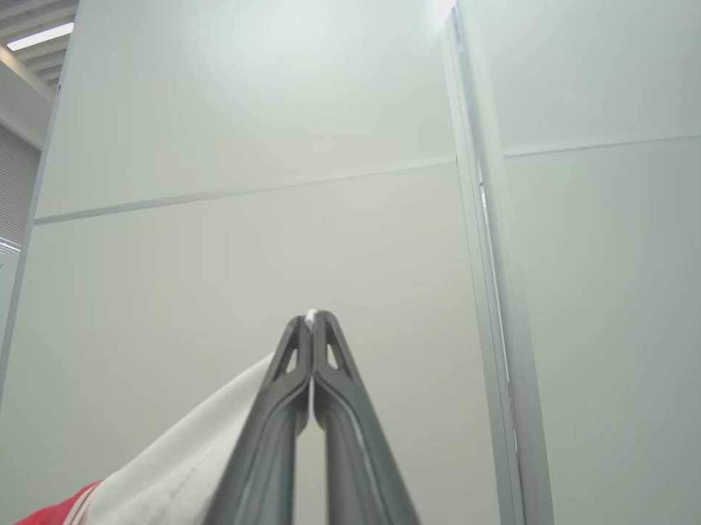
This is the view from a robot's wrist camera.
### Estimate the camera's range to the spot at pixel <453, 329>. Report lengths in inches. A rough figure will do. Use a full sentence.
The camera sees the spot at pixel <453, 329> at a depth of 19 inches.

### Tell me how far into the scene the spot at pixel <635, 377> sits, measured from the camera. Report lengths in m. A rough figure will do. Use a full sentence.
From the viewpoint of this photo, the spot at pixel <635, 377> is 0.43 meters away.

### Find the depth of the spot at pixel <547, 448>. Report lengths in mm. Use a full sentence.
Seen from the camera, the spot at pixel <547, 448> lies at a depth of 417 millimeters.

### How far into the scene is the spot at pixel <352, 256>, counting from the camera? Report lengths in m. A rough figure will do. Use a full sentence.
In this image, the depth of the spot at pixel <352, 256> is roughly 0.52 meters.

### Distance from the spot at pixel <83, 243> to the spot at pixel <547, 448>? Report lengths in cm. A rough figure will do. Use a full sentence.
In the real scene, the spot at pixel <547, 448> and the spot at pixel <83, 243> are separated by 75 centimeters, point to point.

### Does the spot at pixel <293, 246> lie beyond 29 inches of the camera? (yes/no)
No

